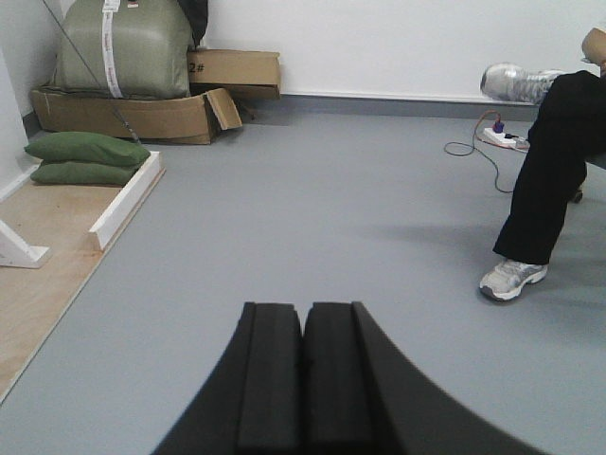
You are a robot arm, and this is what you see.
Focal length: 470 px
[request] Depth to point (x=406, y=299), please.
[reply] Looks like 1.499m.
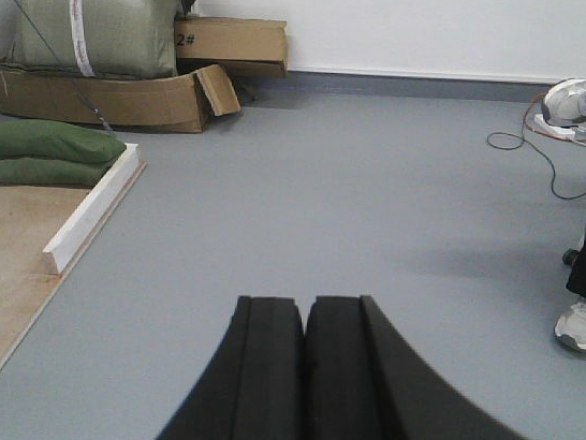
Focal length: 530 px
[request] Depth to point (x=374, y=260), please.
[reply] Looks like 1.609m.
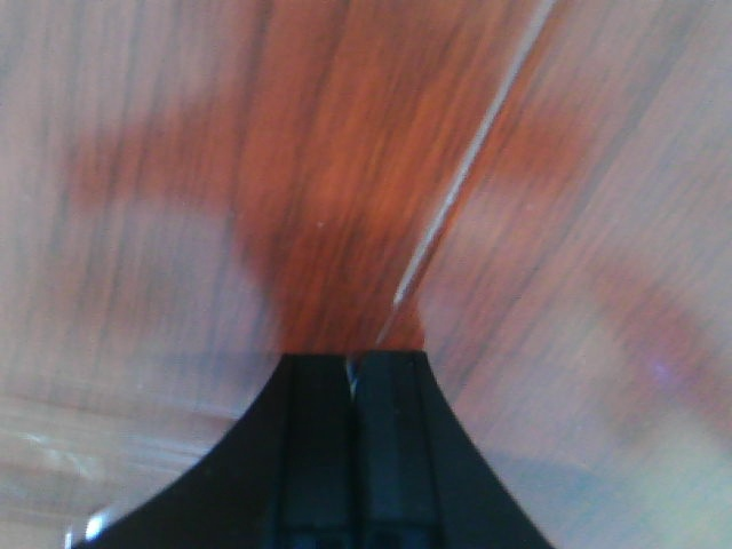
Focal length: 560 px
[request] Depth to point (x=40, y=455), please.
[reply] Looks like 0.139m.
